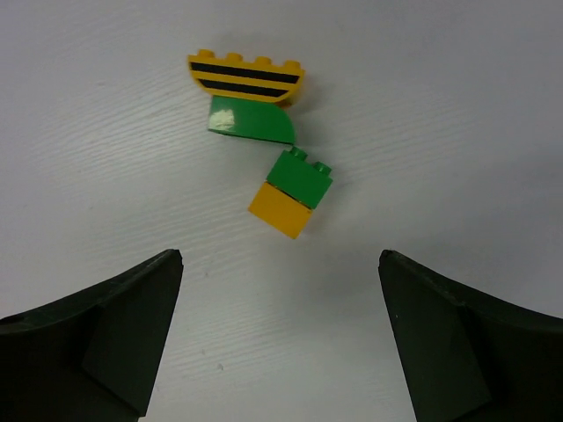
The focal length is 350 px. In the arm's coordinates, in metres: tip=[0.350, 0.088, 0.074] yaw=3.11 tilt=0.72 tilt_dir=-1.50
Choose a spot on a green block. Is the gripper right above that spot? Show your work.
Green block: pixel (233, 116)
Spot straight below the gripper: (287, 237)
Error right in the picture ≈ -0.028 m
Error up in the picture ≈ 0.064 m
Picture right, in the arm's axes = (cos(yaw), sin(yaw)) = (cos(3.11), sin(3.11)) = (-1.000, 0.032)
Picture up, in the arm's axes = (-sin(yaw), cos(yaw)) = (-0.032, -1.000)
Move = error right × picture right + error up × picture up = -0.028 × (-1.000, 0.032) + 0.064 × (-0.032, -1.000) = (0.026, -0.065) m
Goal = tip + move = (0.350, 0.088) + (0.026, -0.065) = (0.376, 0.023) m
Length of the move = √(0.026² + (-0.065)²) = 0.070 m
Lined up (within 0.02 m)? 0.070 ≥ 0.02, so no
